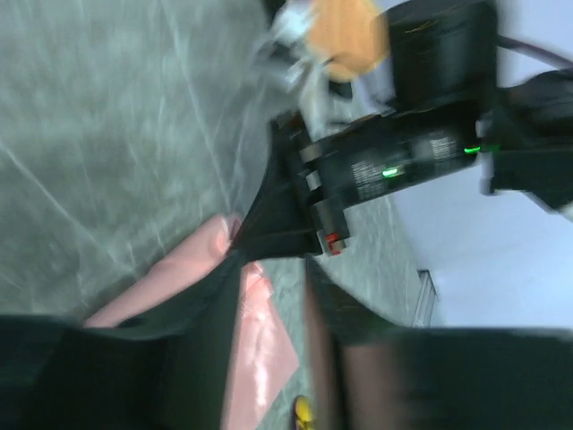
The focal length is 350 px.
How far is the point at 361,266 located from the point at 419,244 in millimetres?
300

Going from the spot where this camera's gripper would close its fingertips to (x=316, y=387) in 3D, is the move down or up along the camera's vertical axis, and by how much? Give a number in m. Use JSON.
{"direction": "down", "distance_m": 0.029}

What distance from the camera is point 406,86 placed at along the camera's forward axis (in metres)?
0.220

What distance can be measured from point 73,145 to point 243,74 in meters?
0.200

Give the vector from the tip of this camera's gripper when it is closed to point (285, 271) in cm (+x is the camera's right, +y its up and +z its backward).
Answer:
(0.6, -3.9, -21.7)

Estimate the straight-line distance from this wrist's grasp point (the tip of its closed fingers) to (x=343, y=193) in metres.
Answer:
0.113

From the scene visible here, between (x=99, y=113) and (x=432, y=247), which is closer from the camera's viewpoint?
(x=99, y=113)

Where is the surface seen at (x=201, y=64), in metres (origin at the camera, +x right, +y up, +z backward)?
(-0.076, 0.138, -0.316)

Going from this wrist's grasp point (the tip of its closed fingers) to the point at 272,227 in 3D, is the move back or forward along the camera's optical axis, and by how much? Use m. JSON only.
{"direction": "forward", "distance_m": 0.123}

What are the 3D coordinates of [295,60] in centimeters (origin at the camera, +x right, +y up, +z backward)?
(0.6, 9.7, -21.6)

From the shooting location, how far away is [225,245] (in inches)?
11.24

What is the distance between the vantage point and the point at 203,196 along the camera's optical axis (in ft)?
0.964

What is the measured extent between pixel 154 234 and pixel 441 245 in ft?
2.119

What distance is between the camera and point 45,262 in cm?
19.3

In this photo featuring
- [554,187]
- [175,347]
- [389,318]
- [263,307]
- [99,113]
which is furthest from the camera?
[389,318]

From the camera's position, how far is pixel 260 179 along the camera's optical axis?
1.175ft

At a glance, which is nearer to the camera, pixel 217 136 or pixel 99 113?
pixel 99 113

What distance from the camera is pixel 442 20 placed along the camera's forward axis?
0.189 m

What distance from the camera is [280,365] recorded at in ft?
1.041

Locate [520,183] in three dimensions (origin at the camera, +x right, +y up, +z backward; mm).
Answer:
(146, 21, -215)

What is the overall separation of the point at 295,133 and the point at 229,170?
0.111 m

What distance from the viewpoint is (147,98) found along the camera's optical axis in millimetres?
264

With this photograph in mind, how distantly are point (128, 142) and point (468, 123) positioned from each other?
234mm

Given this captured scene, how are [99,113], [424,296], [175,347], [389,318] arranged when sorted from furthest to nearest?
[424,296] → [389,318] → [99,113] → [175,347]

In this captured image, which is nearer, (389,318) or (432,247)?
(389,318)

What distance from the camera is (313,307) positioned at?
0.347 ft

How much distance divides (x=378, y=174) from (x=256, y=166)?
0.490ft
